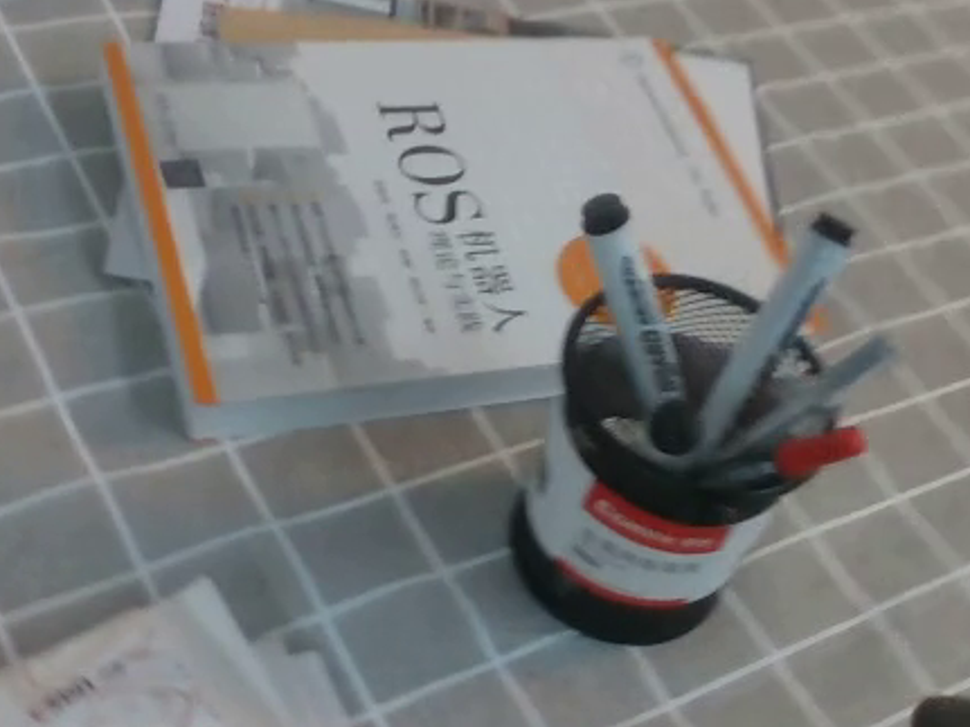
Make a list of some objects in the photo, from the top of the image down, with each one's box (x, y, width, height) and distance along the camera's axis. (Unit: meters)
1. white ROS book: [106, 38, 670, 399]; 0.533 m
2. white marker: [583, 194, 115, 263]; 0.425 m
3. white marker: [693, 214, 160, 247]; 0.420 m
4. black mesh pen holder: [511, 275, 308, 371]; 0.434 m
5. red pen: [709, 425, 157, 61]; 0.397 m

